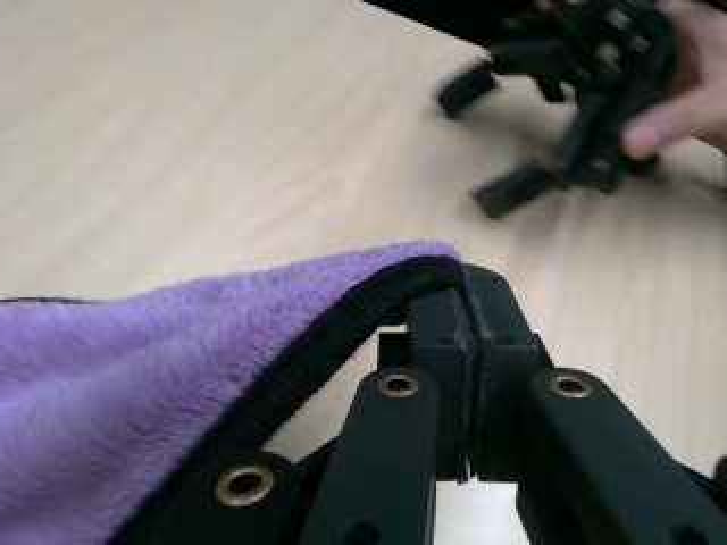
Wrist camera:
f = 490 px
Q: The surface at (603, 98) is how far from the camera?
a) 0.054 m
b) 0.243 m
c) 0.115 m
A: b) 0.243 m
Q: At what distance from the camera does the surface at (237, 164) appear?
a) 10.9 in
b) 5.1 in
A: a) 10.9 in
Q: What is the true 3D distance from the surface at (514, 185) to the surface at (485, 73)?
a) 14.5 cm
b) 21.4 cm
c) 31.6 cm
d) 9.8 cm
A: d) 9.8 cm
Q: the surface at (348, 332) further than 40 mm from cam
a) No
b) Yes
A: b) Yes
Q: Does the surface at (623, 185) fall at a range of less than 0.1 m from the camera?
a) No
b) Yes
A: a) No
